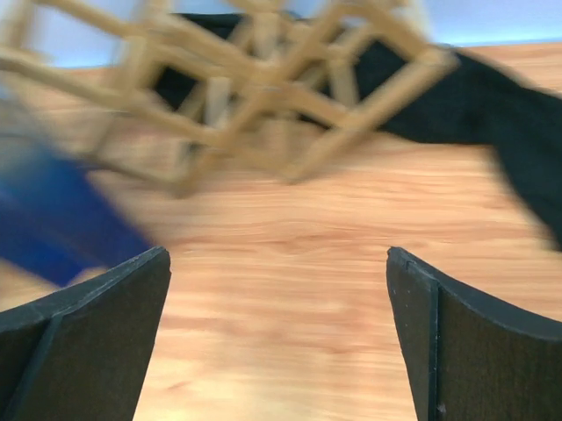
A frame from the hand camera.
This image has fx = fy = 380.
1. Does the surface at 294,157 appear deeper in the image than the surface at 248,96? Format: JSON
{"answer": true}
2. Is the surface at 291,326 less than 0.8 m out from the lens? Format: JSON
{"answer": true}
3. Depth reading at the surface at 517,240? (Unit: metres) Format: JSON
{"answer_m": 0.394}
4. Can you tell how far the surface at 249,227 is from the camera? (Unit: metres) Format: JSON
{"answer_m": 0.458}
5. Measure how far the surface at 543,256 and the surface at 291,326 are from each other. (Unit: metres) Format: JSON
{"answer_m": 0.271}
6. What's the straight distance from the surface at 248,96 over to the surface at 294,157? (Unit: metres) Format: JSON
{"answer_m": 0.141}
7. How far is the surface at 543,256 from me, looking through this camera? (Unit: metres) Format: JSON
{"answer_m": 0.381}
